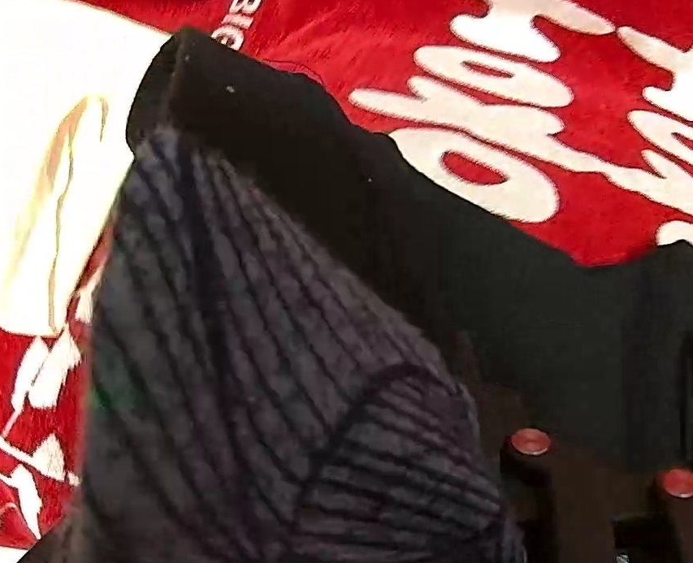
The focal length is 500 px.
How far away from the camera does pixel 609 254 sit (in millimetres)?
281

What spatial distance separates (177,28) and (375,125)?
0.806 ft

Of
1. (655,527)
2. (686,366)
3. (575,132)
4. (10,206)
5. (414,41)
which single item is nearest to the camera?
(655,527)

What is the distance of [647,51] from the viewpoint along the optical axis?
0.362 meters

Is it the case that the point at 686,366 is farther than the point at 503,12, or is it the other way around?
the point at 503,12

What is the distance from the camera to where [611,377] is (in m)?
0.223

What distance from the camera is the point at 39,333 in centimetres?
26.3

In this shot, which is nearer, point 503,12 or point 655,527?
point 655,527

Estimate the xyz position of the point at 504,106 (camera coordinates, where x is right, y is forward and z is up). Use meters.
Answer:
(0.122, 0.358, 0.135)

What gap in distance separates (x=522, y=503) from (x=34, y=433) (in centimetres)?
25.6

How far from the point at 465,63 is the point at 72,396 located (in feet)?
1.261

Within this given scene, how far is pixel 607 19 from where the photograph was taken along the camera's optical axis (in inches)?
13.94

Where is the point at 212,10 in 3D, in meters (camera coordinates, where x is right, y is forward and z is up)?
(-0.141, 0.436, 0.264)

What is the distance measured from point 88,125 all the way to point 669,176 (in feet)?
1.465

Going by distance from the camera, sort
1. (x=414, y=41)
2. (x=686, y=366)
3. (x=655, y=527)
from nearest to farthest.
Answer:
(x=655, y=527) < (x=686, y=366) < (x=414, y=41)

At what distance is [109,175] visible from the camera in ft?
1.072

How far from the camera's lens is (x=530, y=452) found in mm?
74

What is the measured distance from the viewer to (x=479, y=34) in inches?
16.02

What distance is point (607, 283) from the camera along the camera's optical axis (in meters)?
0.245

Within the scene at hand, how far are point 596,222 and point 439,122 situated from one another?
0.132m

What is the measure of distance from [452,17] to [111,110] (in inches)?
12.17

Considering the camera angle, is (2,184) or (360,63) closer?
(2,184)

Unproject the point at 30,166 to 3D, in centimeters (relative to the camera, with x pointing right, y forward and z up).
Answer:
(-22.5, 29.5, 7.2)
